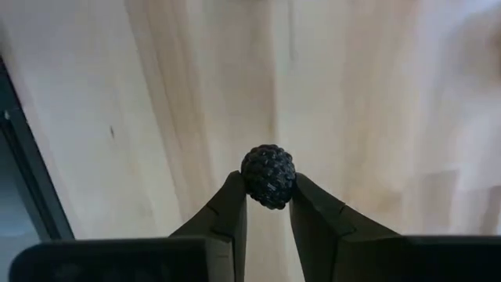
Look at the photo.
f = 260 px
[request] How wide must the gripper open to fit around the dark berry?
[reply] Approximately 0.020 m.
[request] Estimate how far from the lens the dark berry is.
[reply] Approximately 0.094 m.
